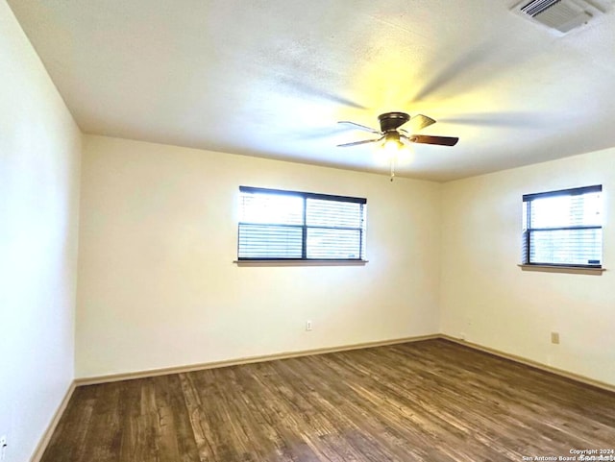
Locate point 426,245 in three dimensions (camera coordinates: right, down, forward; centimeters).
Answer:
(187, 23, 558)

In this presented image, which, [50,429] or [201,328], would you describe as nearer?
[50,429]

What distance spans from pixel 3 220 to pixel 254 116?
1.83 meters

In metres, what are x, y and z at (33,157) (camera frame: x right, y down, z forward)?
(-1.61, -0.43, 2.08)

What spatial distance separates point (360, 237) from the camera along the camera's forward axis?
508cm

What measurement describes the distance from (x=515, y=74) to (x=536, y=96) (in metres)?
0.44

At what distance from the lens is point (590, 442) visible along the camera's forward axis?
254 cm

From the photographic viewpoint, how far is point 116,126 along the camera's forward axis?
324cm

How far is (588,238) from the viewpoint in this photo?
3.88m

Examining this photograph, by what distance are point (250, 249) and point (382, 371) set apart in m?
2.09

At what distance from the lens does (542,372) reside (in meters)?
4.06

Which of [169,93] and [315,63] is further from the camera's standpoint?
[169,93]

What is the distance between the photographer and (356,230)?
5.06 meters

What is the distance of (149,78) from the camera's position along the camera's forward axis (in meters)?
2.28

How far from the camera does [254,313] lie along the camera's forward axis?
4270mm

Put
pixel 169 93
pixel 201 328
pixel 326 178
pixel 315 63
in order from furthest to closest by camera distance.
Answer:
pixel 326 178
pixel 201 328
pixel 169 93
pixel 315 63

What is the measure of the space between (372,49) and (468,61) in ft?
1.85

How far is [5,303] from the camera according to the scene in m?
1.74

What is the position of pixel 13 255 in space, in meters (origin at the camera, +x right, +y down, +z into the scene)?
(-1.52, 0.13, 1.83)

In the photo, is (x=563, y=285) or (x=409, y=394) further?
(x=563, y=285)

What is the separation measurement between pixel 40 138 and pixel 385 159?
333 cm

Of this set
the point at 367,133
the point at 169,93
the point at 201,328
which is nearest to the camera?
the point at 169,93

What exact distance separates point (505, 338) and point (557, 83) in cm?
349
